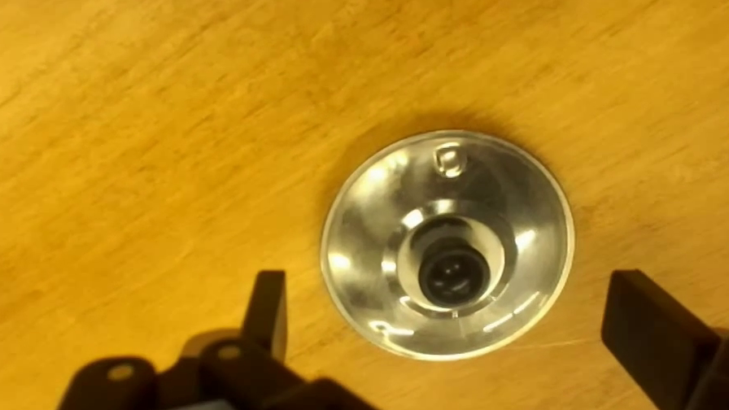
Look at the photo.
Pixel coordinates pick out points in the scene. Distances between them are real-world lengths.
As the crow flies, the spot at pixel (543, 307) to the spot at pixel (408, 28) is 114 millimeters.
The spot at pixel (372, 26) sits 201 millimeters from the camera.
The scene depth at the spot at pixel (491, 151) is 206 millimeters.
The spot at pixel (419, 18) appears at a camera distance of 200 millimeters.
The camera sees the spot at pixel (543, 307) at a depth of 226 millimeters.
